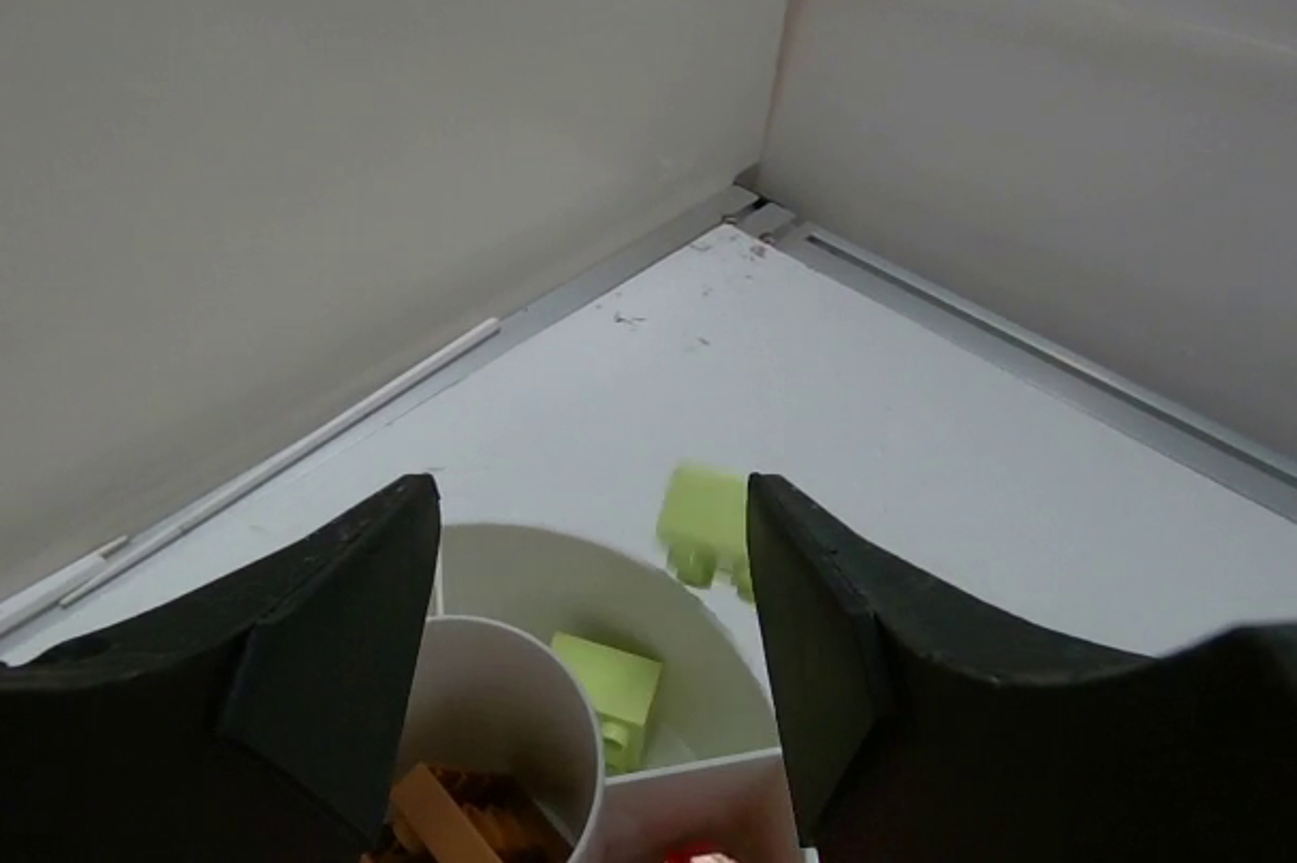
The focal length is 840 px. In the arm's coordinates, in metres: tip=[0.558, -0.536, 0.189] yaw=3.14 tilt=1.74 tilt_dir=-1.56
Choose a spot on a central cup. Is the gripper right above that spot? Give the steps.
Central cup: pixel (505, 688)
Going straight down, the gripper lands at: (578, 845)
Error right in the image ≈ -0.017 m
Error up in the image ≈ -0.006 m, ignoring height (the point only appears above the landing spot because of the viewpoint)
Image right, in the arm's axes = (cos(yaw), sin(yaw)) = (cos(3.14), sin(3.14)) = (-1.000, 0.002)
Image up, in the arm's axes = (-sin(yaw), cos(yaw)) = (-0.002, -1.000)
Move = error right × image right + error up × image up = -0.017 × (-1.000, 0.002) + (-0.006) × (-0.002, -1.000) = (0.017, 0.006) m
Goal = tip + move = (0.558, -0.536) + (0.017, 0.006) = (0.575, -0.530) m
Length of the move = √(0.017² + 0.006²) = 0.018 m
Lined up (within 0.02 m)? 0.018 < 0.02, so yes
